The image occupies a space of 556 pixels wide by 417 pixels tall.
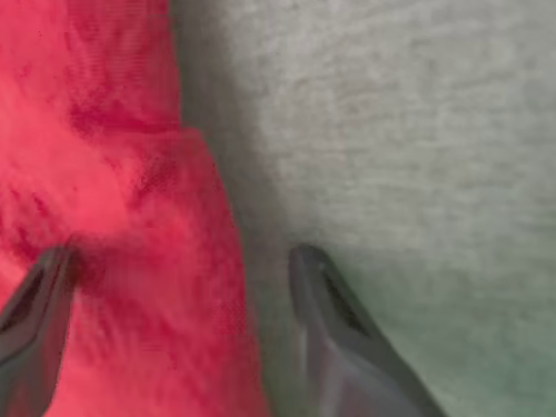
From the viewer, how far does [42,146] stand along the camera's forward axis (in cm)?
9.8

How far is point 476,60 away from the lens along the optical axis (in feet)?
0.23

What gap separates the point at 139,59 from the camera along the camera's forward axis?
94 mm

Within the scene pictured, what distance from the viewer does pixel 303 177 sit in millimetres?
94

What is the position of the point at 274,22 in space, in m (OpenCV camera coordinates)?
(-0.001, -0.029, 0.086)

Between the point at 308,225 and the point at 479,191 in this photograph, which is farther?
the point at 308,225

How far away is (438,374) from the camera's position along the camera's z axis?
90 mm

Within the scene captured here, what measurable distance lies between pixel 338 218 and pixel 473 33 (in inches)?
1.33

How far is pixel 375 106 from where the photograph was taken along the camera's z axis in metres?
0.08

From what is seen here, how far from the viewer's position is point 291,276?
9.8 centimetres

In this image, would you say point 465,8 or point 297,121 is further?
point 297,121

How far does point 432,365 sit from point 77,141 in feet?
0.23

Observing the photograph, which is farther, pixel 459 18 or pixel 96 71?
pixel 96 71

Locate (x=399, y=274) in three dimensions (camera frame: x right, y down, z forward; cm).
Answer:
(1.8, 1.0, 8.8)

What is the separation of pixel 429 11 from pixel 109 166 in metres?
0.06

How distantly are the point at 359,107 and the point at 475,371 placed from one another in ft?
0.14

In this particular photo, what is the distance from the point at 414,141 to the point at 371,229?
1.6 centimetres

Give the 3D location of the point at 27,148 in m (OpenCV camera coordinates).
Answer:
(-0.049, -0.012, 0.101)

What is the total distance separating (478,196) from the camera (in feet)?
0.25

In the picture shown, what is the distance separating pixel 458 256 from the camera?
8.1 cm
